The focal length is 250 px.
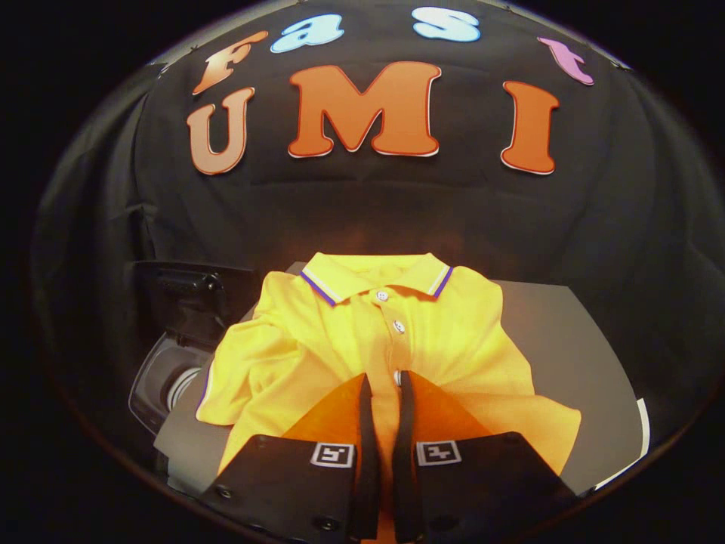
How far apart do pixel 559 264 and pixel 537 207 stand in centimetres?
22.3

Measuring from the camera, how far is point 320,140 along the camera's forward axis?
0.546 meters

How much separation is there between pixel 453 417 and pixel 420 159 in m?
0.591

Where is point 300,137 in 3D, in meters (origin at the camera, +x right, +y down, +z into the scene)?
(-0.171, -0.404, 0.549)

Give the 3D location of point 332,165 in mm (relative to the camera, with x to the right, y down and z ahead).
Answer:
(-82, -312, 581)

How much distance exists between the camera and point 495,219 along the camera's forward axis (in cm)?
55.6

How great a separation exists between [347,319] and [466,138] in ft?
1.785

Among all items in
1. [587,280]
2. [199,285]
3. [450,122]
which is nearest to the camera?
[199,285]

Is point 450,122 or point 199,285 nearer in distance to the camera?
point 199,285

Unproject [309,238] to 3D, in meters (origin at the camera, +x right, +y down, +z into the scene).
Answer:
(-0.159, -0.114, 0.718)

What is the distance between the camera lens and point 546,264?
578 millimetres

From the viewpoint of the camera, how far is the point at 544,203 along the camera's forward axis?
49.3 centimetres

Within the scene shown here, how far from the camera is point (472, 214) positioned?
568mm

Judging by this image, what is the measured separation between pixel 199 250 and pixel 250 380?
94.6cm

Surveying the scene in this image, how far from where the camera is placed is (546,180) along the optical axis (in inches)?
18.00

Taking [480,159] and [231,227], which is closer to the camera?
[480,159]

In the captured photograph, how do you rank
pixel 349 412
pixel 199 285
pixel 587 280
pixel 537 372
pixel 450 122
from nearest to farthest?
pixel 349 412, pixel 537 372, pixel 199 285, pixel 450 122, pixel 587 280

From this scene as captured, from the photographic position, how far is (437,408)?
9.1 cm

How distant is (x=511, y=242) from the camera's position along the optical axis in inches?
22.70

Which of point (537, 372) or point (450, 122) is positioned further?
point (450, 122)

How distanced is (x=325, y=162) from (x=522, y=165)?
1.634 ft

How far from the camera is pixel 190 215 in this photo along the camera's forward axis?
2.552 feet

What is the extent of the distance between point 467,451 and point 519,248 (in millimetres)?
673
